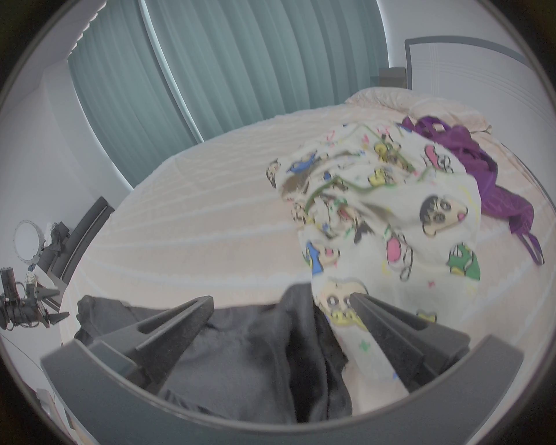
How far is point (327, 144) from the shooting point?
184 mm

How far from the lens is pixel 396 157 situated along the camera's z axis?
0.402 feet

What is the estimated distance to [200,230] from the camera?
0.863 ft

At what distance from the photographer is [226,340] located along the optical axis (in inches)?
4.84

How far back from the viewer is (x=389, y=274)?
101mm

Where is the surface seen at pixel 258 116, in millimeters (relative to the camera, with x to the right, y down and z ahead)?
(-164, -911, 1127)

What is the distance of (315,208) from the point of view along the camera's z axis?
0.535 ft

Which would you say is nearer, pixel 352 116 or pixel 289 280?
pixel 289 280

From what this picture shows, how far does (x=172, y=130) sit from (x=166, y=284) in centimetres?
168.0

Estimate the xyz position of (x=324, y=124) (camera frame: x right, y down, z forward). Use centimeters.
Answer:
(17.7, -36.7, 49.1)

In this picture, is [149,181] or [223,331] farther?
[149,181]

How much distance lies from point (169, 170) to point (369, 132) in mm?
972

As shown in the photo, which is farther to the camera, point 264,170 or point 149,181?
point 149,181

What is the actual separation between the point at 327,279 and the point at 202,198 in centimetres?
34.3

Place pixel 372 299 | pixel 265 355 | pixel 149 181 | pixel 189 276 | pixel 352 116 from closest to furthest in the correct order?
pixel 372 299
pixel 265 355
pixel 189 276
pixel 352 116
pixel 149 181

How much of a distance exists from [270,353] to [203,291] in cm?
11.6

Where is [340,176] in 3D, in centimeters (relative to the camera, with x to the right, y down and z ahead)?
(6.9, -5.1, 15.4)

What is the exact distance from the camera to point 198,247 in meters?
0.232

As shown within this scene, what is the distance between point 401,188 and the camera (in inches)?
4.15

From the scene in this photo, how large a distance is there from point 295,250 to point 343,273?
76 mm

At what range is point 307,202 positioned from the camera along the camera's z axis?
0.594 ft

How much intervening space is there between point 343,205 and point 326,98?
1360mm

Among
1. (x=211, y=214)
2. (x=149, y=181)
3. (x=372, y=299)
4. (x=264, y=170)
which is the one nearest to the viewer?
(x=372, y=299)
